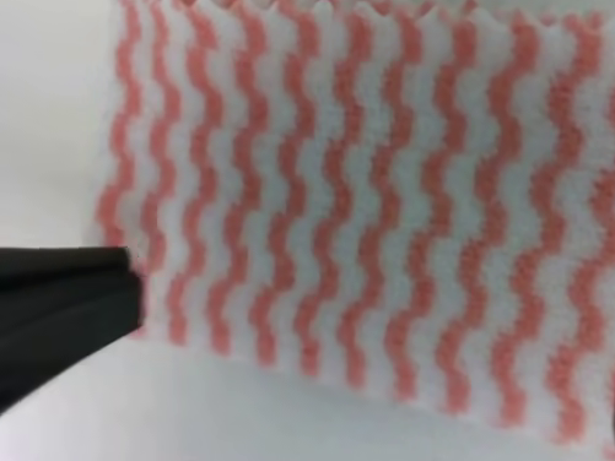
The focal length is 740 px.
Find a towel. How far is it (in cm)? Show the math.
Position in the image: (424, 204)
Edges: (427, 407), (468, 0)
Apparent span = √((468 - 427)² + (407 - 0)²) = 409 px
Actual span ≈ 10.9 cm
Depth = focal length × actual span / apparent span = 740 × 10.9 / 409 = 19.7 cm
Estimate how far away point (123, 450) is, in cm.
23.9
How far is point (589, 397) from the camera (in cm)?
19.2
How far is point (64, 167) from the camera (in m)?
0.235
